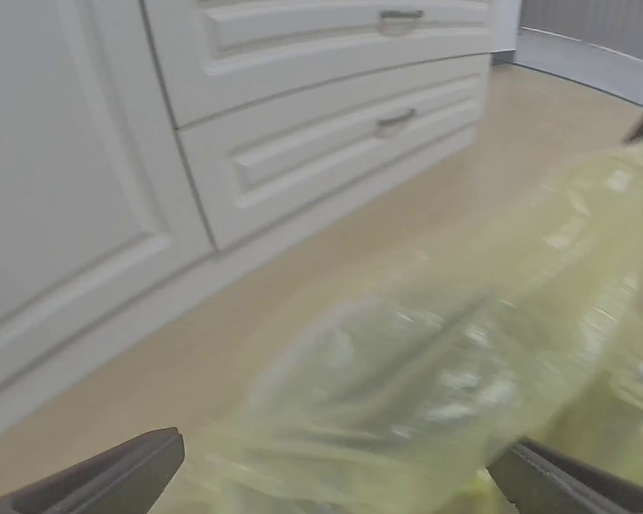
distance from camera to point 463,48 = 63.9 cm
camera range gap point 496,94 over point 455,83 = 62.9 cm
depth reading for point 214,312 = 49.9 cm
